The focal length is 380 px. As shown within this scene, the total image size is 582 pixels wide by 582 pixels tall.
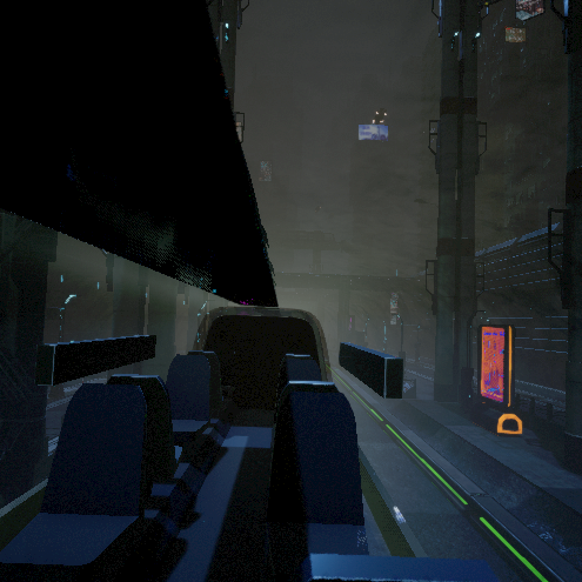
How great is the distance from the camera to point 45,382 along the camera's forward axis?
91.3 inches

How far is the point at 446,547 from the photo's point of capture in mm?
9629

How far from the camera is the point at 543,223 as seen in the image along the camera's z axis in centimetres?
5490

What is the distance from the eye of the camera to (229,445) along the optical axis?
457 cm

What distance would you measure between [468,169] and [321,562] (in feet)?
89.5

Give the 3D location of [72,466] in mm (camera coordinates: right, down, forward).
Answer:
(-1201, 968, 2000)

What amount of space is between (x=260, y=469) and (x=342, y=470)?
2.10 m

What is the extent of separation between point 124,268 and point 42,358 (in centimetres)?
1115

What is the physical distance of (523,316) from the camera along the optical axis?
36.1 m

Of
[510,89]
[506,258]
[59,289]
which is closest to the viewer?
[59,289]

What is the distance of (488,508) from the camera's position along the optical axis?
10.4 meters

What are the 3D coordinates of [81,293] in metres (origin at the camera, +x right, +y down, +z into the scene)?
(-17.64, 0.31, 31.32)

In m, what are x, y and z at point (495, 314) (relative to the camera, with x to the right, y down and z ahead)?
(21.75, 2.66, 40.45)

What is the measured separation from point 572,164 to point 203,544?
53.1 feet

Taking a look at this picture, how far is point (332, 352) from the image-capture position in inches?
2422

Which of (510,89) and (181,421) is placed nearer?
(181,421)

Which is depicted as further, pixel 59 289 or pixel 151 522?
pixel 59 289

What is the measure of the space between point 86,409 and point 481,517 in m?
12.5

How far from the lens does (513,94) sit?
57090mm

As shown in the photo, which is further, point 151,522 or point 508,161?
point 508,161

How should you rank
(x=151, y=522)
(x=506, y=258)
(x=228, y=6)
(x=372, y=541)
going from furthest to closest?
(x=506, y=258) → (x=228, y=6) → (x=372, y=541) → (x=151, y=522)

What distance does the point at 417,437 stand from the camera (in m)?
16.8

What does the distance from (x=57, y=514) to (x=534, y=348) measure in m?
39.7
